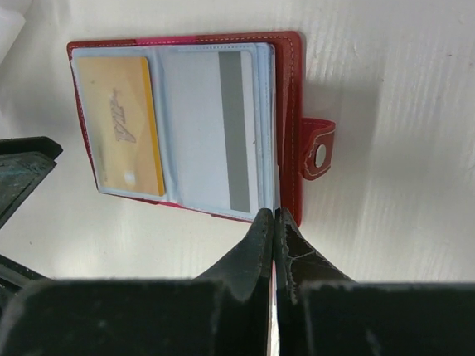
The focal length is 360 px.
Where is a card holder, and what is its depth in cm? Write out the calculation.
Pixel: (190, 119)
Opposite edges: (199, 36), (206, 212)
Apparent size = √((206 - 199)² + (212 - 36)²) = 176 px
Real size ≈ 9.8 cm
Depth = focal length · real size / apparent size = 360 · 9.8 / 176 = 20.0 cm
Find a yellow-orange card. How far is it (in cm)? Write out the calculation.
Pixel: (114, 75)
Opposite edges: (111, 56), (128, 191)
Apparent size = √((128 - 111)² + (191 - 56)²) = 136 px
Real size ≈ 8.5 cm
Depth = focal length · real size / apparent size = 360 · 8.5 / 136 = 22.5 cm
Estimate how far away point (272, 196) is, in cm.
19.2
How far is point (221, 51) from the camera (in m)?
0.177
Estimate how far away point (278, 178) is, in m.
0.190
